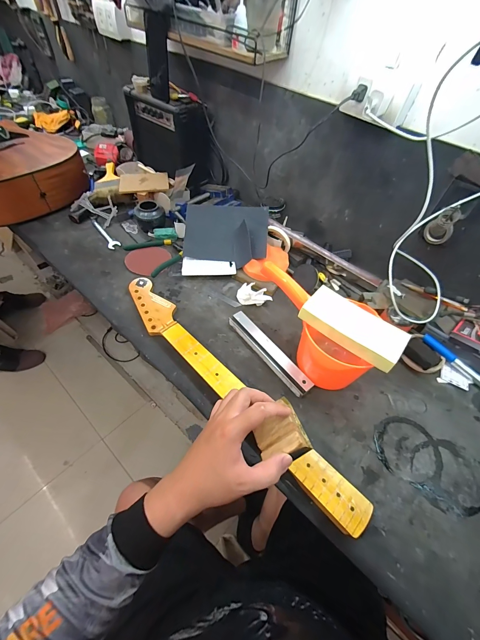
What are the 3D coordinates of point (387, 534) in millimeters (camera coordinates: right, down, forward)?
(223, 325, 412)

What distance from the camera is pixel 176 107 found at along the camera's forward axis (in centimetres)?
72.8

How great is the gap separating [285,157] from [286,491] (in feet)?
2.57

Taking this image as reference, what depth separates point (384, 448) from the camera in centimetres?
48.8

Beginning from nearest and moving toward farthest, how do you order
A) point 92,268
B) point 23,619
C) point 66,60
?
point 23,619 → point 92,268 → point 66,60

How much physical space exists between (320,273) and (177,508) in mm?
617

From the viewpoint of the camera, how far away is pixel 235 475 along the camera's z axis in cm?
31.6

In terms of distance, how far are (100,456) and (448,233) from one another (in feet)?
4.55

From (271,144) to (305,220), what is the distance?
22.6 cm

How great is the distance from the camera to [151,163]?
937 millimetres

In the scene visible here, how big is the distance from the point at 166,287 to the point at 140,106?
0.59 meters

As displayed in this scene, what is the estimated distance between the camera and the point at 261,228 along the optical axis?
28.87 inches

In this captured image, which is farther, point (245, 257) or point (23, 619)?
point (245, 257)

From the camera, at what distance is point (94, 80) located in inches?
43.81

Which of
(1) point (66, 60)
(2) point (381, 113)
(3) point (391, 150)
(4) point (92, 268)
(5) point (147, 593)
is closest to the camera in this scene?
(5) point (147, 593)

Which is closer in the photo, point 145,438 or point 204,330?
point 204,330

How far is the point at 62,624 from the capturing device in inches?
11.28

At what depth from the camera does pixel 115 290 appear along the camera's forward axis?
671mm

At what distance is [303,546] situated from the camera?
0.55 metres

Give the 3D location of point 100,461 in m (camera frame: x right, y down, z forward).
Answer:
(-0.580, 0.590, 1.130)

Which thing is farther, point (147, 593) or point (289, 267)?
point (289, 267)

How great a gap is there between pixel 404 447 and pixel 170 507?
16.45 inches

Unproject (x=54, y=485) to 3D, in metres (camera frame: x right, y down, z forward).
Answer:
(-0.722, 0.643, 1.053)
